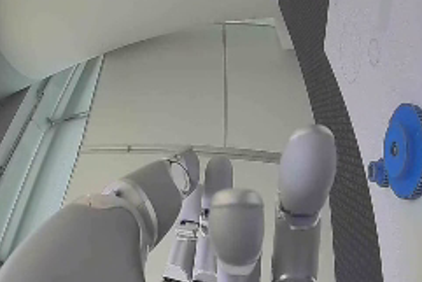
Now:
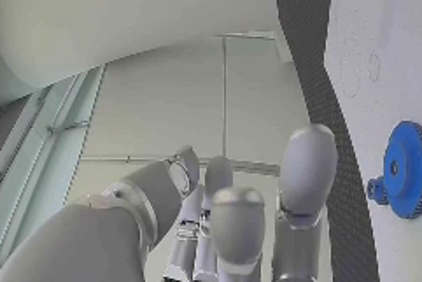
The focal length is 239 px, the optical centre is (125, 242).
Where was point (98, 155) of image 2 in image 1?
[99, 145]
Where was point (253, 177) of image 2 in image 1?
[254, 167]
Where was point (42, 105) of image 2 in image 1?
[41, 97]
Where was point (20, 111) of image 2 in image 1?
[19, 103]
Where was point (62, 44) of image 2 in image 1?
[60, 35]
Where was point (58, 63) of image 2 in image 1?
[57, 55]
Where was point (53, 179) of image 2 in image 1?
[53, 171]
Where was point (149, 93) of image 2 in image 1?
[149, 83]
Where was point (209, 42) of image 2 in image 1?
[208, 31]
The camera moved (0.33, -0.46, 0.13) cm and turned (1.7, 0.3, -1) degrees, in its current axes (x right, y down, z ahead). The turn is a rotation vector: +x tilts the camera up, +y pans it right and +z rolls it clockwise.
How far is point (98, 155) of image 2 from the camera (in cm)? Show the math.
In image 1: (99, 145)
Lens distortion: too large to triangulate
Depth by eye ~ 150.1 cm
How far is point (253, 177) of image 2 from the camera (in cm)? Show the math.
In image 1: (254, 167)
Lens distortion: too large to triangulate
Depth by eye ~ 102.7 cm
